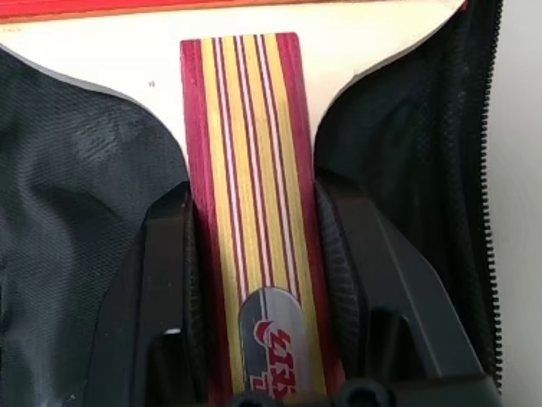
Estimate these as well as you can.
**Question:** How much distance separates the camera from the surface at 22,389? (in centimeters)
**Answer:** Depth: 12.6 centimeters.

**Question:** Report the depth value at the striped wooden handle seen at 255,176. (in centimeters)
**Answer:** The depth is 10.4 centimeters.

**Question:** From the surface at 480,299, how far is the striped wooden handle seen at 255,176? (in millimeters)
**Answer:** It's about 64 millimeters.

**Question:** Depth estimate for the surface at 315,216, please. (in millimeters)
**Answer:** Approximately 106 millimeters.

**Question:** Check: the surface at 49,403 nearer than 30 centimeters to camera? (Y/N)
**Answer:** Y

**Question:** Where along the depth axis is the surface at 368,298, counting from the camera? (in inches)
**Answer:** About 3.3 inches from the camera.

